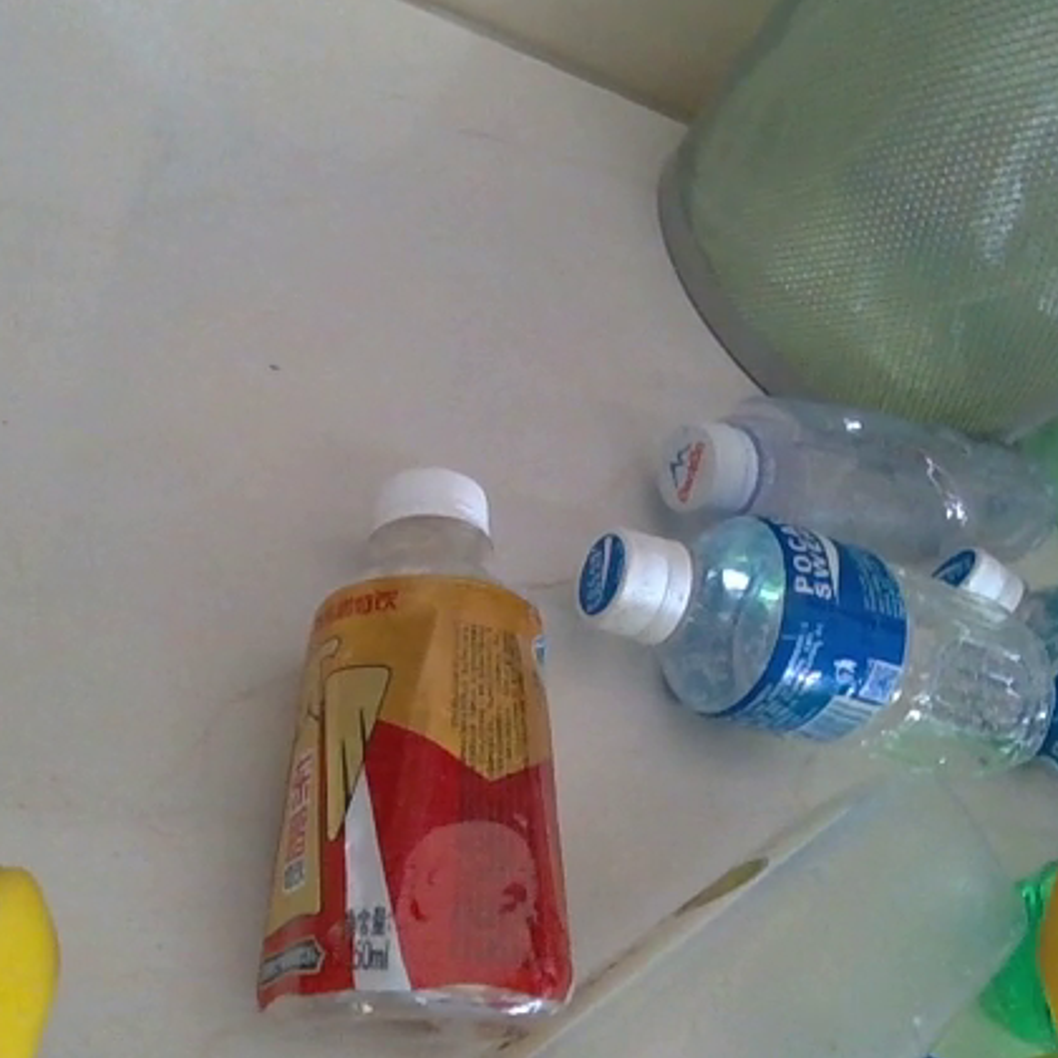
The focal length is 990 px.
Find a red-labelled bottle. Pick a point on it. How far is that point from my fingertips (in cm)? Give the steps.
Where the fingertips would meet: pixel (544, 916), depth ≈ 9.4 cm
Red-labelled bottle: pixel (429, 804), depth ≈ 19.5 cm
Ahead = object depth - fingertip depth = 19.5 - 9.4 = 10.1 cm
Right of the fingertips ≈ -2.1 cm
Down from the fingertips ≈ 1.6 cm
Total distance = √(ahead² + right² + down²) = √(10.1² + (-2.1)² + 1.6²) = 10.4 cm
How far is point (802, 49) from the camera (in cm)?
37.5
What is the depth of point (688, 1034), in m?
0.203
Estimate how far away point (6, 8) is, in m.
0.316
